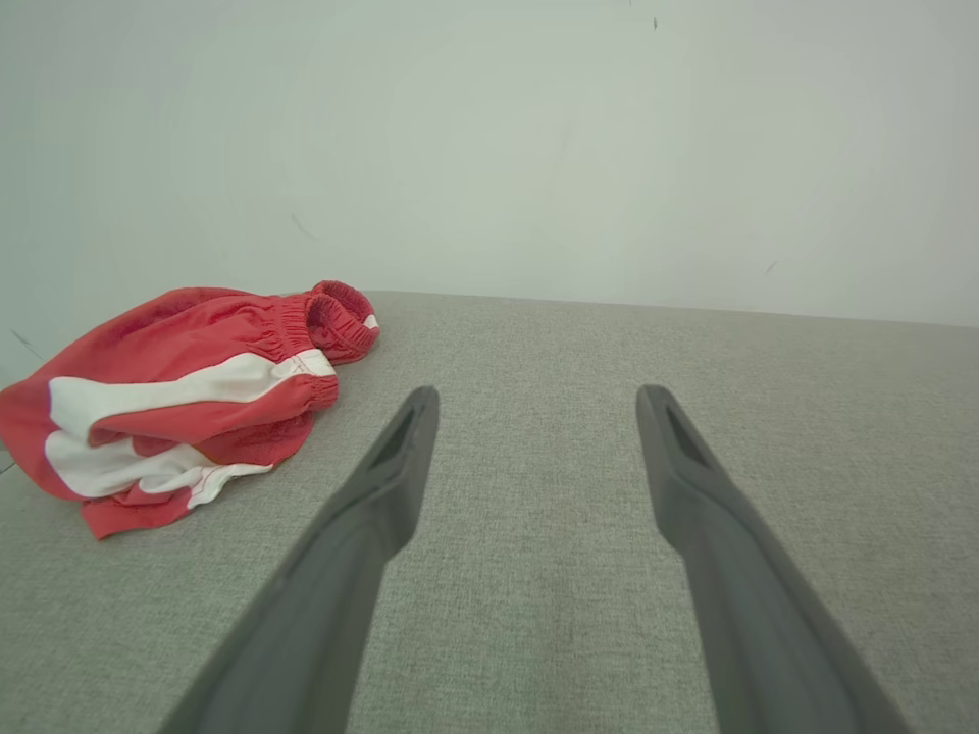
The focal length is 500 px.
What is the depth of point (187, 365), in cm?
25.5
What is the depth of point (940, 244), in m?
0.587
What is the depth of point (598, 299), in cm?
64.0
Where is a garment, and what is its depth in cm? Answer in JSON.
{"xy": [166, 409], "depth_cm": 22.0}
